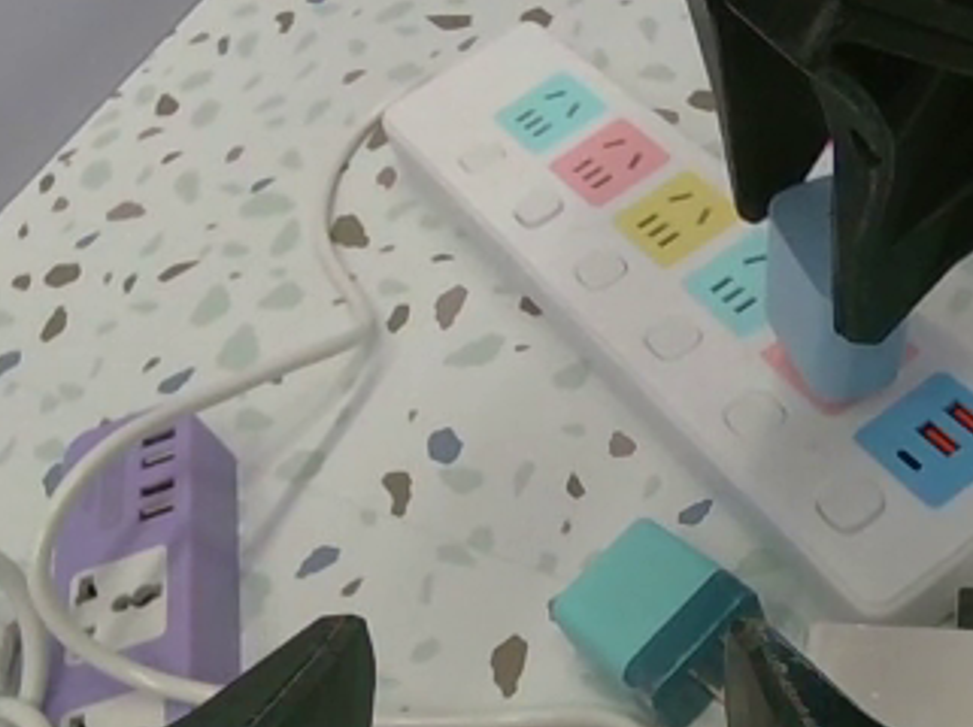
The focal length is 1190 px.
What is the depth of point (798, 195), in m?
0.304
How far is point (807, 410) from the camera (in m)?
0.338
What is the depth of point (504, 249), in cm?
41.4
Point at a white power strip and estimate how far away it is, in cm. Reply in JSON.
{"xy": [910, 492], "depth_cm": 31.4}
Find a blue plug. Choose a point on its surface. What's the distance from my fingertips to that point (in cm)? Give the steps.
Where the fingertips would meet: at (545, 644), depth ≈ 14.8 cm
Blue plug: at (647, 607), depth ≈ 31.8 cm
Ahead = object depth − fingertip depth = 31.8 − 14.8 = 17.0 cm
Right of the fingertips ≈ 1.8 cm
Down from the fingertips ≈ 1.8 cm
Distance = √(ahead² + right² + down²) = √(17.0² + 1.8² + 1.8²) = 17.2 cm
